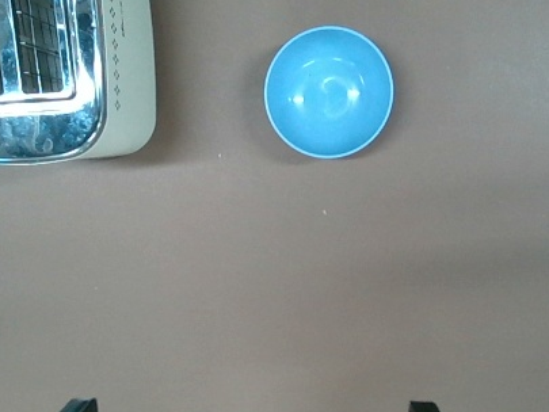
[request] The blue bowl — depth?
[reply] About 58.0 centimeters.
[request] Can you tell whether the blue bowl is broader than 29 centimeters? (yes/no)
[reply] No.
